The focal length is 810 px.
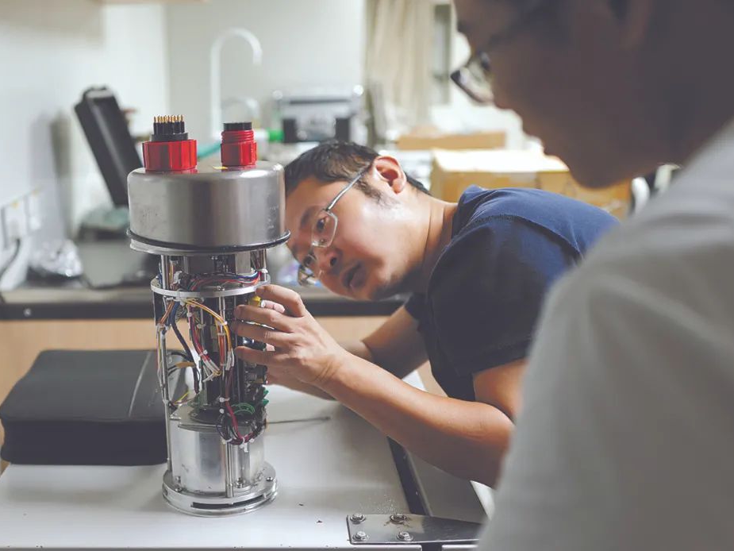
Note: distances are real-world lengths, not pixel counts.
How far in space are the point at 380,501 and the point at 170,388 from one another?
0.30m

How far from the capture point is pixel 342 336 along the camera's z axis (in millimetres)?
1887

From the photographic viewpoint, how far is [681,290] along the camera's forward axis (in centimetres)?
35

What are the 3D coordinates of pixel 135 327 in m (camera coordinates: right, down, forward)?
(-0.53, 0.12, 1.85)

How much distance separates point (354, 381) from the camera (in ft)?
3.54

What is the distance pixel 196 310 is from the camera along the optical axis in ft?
3.08

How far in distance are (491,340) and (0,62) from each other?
1.36 m

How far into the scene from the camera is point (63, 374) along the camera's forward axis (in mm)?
1250

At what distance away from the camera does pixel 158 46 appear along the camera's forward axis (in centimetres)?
428

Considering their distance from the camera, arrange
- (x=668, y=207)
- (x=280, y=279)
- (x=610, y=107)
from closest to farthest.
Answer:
(x=668, y=207)
(x=610, y=107)
(x=280, y=279)

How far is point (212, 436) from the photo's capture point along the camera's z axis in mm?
982

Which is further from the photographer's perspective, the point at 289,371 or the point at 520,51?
the point at 289,371

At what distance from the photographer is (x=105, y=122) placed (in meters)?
2.18

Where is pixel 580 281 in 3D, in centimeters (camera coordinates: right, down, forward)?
(10, 0, 38)

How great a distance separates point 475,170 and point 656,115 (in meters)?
1.37

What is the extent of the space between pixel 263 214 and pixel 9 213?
1.13 metres

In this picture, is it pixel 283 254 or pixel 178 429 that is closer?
pixel 178 429

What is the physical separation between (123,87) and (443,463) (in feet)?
8.21

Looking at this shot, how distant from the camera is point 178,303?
939 millimetres

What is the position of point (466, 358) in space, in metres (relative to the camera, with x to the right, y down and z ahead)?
(0.13, 0.11, 1.08)

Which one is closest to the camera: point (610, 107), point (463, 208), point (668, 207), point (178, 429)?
point (668, 207)

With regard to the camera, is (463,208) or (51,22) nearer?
(463,208)

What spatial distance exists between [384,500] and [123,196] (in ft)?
4.63
